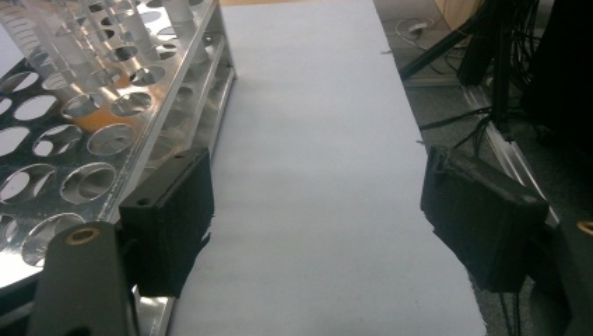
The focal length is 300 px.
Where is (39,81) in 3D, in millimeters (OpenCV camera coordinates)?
(-139, -47, 164)

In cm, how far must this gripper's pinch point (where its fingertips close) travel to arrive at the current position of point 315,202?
8.0

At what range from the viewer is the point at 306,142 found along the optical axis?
226 mm

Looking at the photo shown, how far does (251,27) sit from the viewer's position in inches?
13.57

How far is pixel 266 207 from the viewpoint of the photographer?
191mm

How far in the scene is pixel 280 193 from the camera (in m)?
0.20

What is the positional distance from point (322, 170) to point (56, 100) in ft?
0.51

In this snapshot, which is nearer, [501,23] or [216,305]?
[216,305]

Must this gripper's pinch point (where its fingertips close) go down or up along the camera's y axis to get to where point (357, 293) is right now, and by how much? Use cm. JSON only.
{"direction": "down", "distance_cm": 5.5}

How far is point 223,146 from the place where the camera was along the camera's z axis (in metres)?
0.23

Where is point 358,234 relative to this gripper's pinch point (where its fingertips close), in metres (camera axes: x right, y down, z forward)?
(0.028, 0.030, 0.063)

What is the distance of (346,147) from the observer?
22.0 centimetres

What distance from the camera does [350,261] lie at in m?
0.17

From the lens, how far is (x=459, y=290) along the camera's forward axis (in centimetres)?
15.3

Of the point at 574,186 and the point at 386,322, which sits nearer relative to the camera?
the point at 386,322

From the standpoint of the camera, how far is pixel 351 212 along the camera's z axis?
185mm

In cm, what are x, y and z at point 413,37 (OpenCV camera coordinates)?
(64.7, -72.3, 165.7)

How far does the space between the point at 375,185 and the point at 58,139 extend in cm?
17.3

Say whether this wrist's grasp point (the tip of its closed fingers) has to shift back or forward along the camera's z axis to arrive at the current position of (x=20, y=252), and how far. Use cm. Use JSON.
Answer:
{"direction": "back", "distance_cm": 2.3}

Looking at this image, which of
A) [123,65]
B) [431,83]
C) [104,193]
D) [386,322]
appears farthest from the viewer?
[431,83]

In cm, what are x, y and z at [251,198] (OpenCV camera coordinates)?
(-2.9, 1.9, 19.6)

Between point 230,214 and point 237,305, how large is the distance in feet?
0.18

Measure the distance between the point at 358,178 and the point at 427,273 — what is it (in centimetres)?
7.0

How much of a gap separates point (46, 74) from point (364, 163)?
7.80 inches

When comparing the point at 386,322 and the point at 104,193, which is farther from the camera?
the point at 386,322

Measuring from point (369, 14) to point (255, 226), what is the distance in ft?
0.95

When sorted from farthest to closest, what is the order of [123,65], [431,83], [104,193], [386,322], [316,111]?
[431,83]
[316,111]
[123,65]
[386,322]
[104,193]
